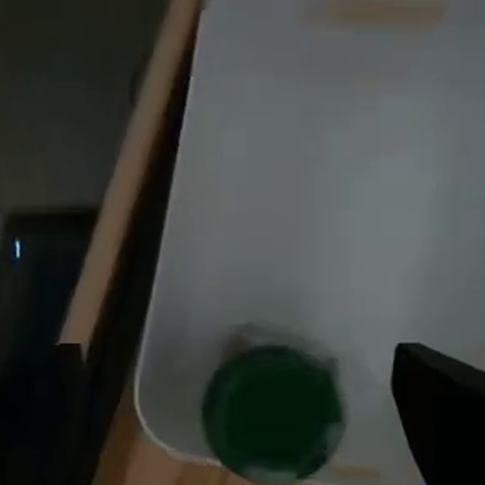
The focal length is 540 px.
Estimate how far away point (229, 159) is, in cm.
27.9
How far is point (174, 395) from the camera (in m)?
0.214
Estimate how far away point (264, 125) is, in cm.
28.1
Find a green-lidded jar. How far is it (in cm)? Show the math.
Position in the image: (275, 412)
Opposite edges: (210, 377), (339, 442)
Size in the image = sqrt((339 - 210)^2 + (442 - 377)^2) = 144 px
Real size ≈ 4.4 cm
Distance from the camera = focal length * real size / size in the image = 540 * 4.4 / 144 = 16.5 cm
